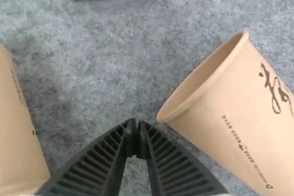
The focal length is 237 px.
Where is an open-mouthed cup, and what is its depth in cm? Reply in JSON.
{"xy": [244, 115], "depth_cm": 11.5}
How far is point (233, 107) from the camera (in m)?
0.114
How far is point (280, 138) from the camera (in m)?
0.117
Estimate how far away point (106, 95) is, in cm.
16.9
